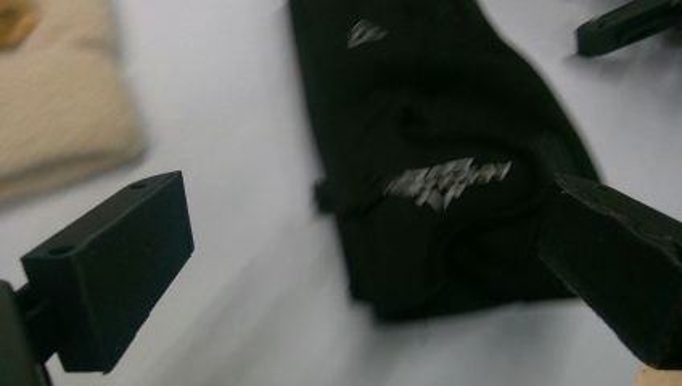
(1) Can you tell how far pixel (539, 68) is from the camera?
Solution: Relative to the camera, pixel (539, 68) sits at a depth of 20.7 centimeters.
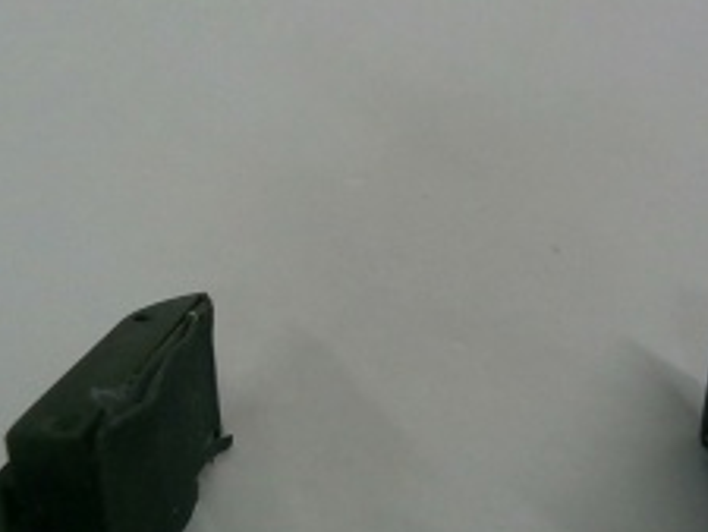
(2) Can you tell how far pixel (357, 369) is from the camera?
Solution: Relative to the camera, pixel (357, 369) sits at a depth of 11.3 centimeters.
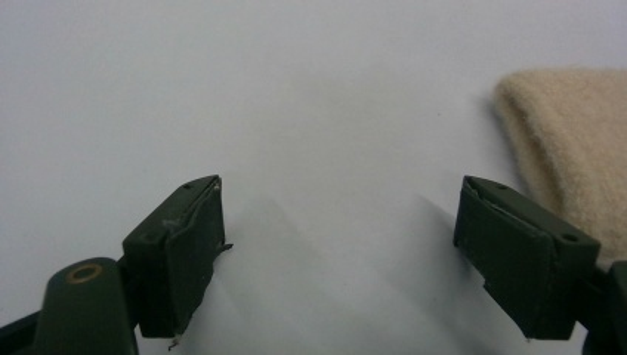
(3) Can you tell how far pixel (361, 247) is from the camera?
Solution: Relative to the camera, pixel (361, 247) sits at a depth of 10.8 centimeters.
